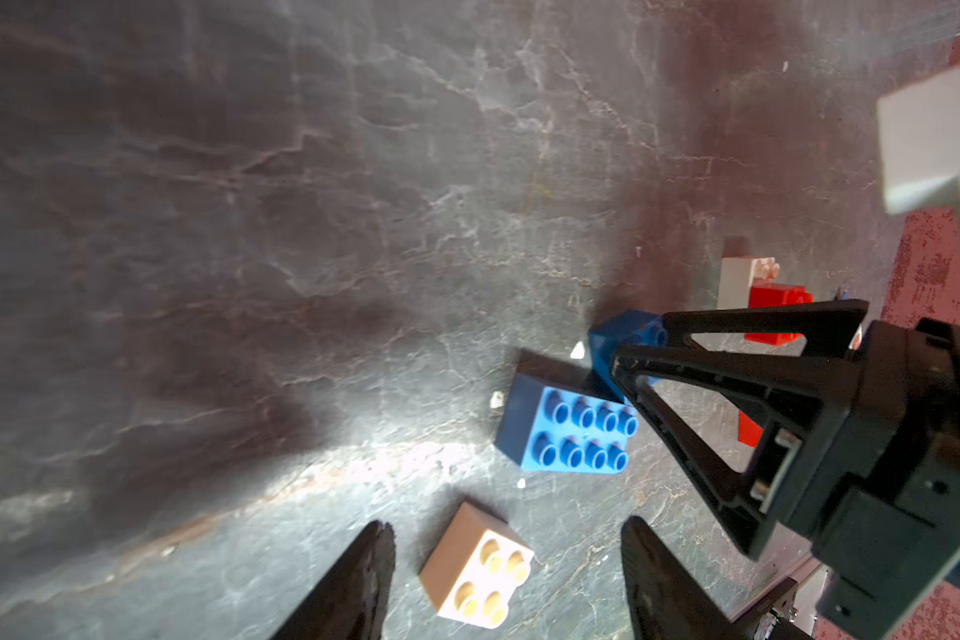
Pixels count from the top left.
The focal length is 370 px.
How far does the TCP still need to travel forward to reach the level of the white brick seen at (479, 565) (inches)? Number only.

1.0

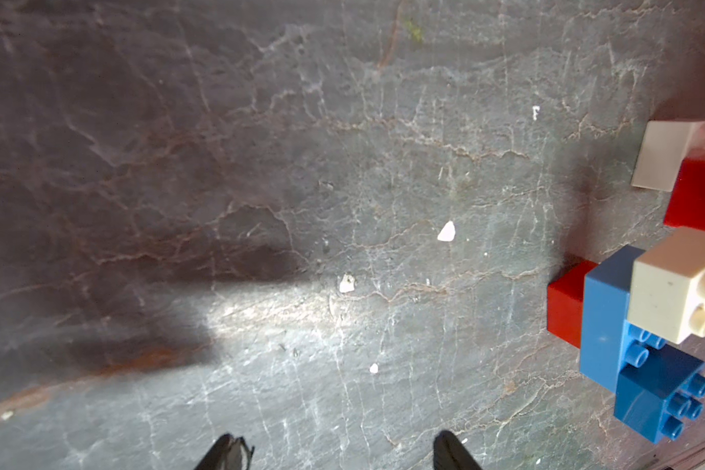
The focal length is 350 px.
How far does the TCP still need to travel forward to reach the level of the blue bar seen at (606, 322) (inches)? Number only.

2.8

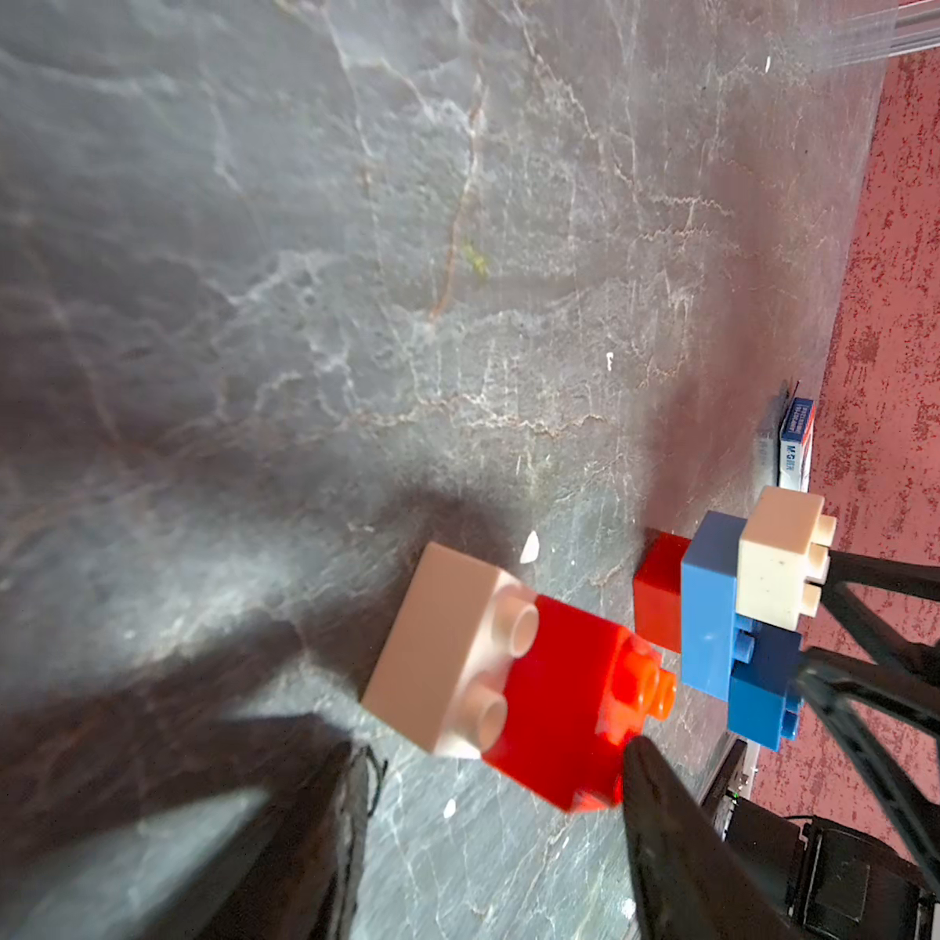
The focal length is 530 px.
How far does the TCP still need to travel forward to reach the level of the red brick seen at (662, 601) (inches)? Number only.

4.0

